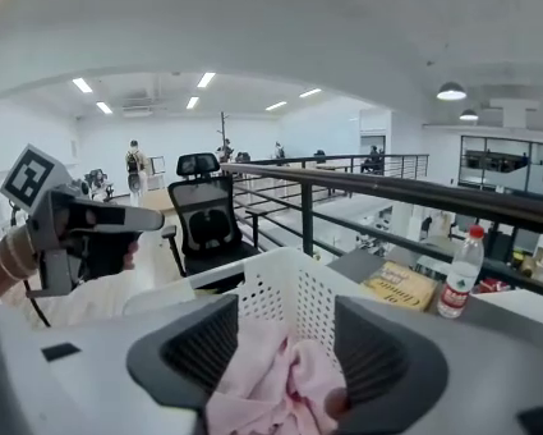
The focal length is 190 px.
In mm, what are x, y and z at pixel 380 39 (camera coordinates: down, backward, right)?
(-3340, -2440, 2015)

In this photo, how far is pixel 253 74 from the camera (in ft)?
6.885

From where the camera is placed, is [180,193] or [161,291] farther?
[180,193]

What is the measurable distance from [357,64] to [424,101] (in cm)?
344.8

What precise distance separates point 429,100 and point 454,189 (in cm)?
652.1

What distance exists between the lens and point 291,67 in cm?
223.5

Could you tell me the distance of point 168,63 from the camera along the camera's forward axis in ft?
5.305

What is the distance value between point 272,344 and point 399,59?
202.87 inches

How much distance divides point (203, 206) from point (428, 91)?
6334mm

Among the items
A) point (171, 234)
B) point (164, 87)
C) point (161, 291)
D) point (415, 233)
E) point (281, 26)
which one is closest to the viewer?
point (161, 291)

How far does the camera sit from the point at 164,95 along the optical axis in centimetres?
512.7

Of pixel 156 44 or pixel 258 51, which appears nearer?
pixel 156 44

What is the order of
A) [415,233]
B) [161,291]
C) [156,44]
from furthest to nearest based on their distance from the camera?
[415,233]
[156,44]
[161,291]

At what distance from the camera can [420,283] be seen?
425 mm

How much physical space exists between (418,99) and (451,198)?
591.5 centimetres

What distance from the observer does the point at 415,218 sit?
6606mm

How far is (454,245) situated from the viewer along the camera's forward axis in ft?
17.030

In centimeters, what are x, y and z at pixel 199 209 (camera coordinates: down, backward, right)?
(-6.2, -152.9, -58.2)

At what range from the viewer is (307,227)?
112.6cm

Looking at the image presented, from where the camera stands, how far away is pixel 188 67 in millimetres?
1736

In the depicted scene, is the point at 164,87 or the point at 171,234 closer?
the point at 171,234

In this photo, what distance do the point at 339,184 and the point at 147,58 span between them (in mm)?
2339

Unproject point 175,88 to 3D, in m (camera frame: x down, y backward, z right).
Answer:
(-3.819, -4.836, -2.975)
